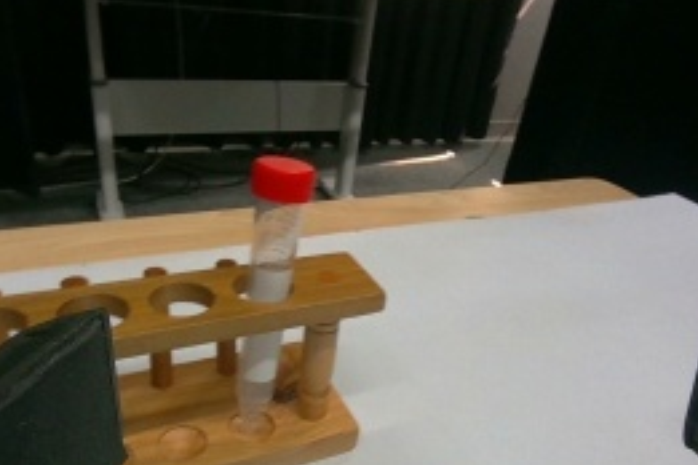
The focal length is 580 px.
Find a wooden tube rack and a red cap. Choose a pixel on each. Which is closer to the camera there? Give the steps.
Wooden tube rack: pixel (196, 455), depth: about 23.9 cm
Red cap: pixel (282, 175), depth: about 19.0 cm
Depths: 19.0 < 23.9
Closer to the camera: red cap
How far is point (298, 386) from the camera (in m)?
0.28
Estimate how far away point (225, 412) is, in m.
0.26
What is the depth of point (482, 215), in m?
0.57
